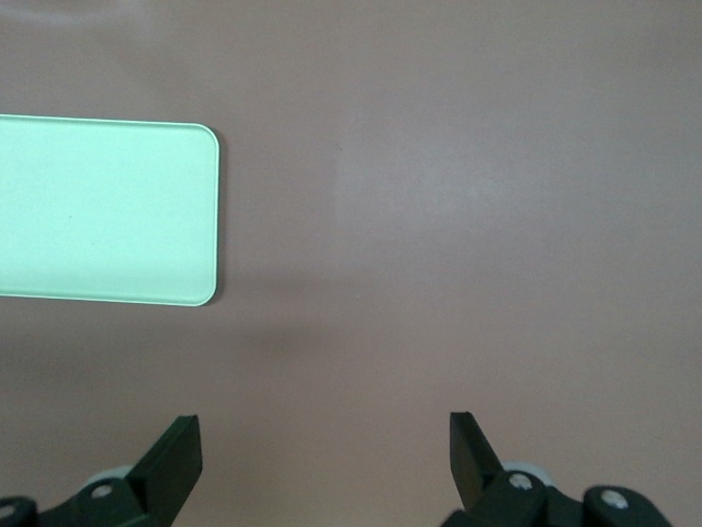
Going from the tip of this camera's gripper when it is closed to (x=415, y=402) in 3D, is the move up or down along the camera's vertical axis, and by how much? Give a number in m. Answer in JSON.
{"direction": "down", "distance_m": 0.151}

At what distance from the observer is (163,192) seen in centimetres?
62.4

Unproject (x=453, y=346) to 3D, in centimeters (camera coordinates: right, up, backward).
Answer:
(15.1, -12.3, -64.1)

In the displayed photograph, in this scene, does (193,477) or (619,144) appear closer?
(193,477)

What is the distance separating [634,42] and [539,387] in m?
0.51

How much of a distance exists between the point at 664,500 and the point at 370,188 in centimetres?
66.7

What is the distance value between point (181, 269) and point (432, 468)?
1.623 ft

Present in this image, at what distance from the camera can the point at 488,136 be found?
60.7cm

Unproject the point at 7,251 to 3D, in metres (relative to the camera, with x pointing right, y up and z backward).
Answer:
(-0.526, 0.020, -0.638)

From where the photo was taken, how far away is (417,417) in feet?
2.15

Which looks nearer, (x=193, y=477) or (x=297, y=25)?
(x=193, y=477)

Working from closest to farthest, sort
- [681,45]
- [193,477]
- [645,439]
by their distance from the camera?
[193,477] < [681,45] < [645,439]

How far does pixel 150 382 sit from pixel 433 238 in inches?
19.28

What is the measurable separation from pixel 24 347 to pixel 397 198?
0.62 meters

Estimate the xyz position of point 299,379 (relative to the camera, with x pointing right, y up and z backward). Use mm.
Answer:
(-83, -175, -653)

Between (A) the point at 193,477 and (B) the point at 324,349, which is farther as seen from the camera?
(B) the point at 324,349

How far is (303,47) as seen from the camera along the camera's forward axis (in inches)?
23.63

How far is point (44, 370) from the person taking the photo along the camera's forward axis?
66.2 centimetres

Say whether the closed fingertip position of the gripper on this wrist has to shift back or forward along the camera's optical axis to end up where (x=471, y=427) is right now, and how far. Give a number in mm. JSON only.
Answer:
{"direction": "back", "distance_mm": 31}

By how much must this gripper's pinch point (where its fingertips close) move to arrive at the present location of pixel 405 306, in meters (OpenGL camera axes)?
(0.088, -0.003, -0.473)

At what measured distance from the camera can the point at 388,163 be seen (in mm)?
615

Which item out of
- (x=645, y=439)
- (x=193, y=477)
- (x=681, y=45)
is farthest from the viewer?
(x=645, y=439)

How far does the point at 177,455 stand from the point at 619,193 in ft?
2.21

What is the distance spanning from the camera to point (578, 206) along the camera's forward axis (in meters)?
0.61

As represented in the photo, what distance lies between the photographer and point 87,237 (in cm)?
63.3

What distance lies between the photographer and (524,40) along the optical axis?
0.59 meters

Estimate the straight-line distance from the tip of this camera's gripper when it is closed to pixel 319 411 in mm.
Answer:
523
